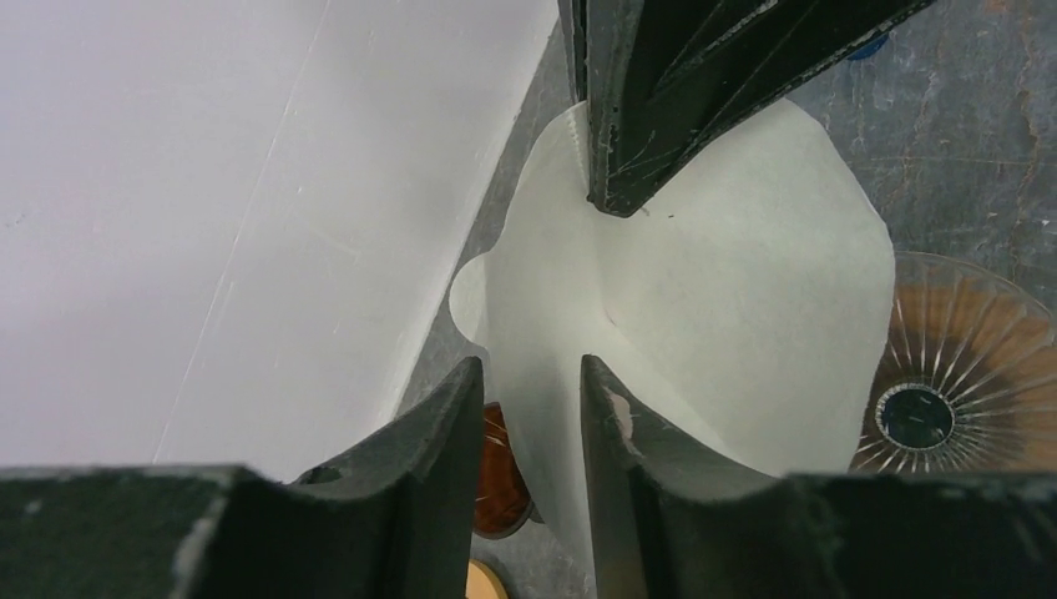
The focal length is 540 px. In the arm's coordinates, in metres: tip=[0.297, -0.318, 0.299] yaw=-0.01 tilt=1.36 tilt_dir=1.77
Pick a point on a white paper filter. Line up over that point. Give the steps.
White paper filter: at (721, 292)
Where the gripper would land: (841, 451)
Offset right in the picture ≈ 0.048 m (measured in the arm's xy plane; from this camera angle, the point appears left of the landing spot)
Offset up in the picture ≈ 0.015 m
Picture right, in the arm's axes = (cos(yaw), sin(yaw)) = (cos(-0.01), sin(-0.01)) = (1.000, -0.010)
Picture up, in the arm's axes = (-sin(yaw), cos(yaw)) = (0.010, 1.000)
Move = offset right × picture right + offset up × picture up = 0.048 × (1.000, -0.010) + 0.015 × (0.010, 1.000) = (0.048, 0.015) m
New position = tip + move = (0.297, -0.318) + (0.048, 0.015) = (0.345, -0.303) m
Distance to move = √(0.048² + 0.015²) = 0.050 m
Lined up before moving (within 0.02 m)? 0.050 ≥ 0.02, so no
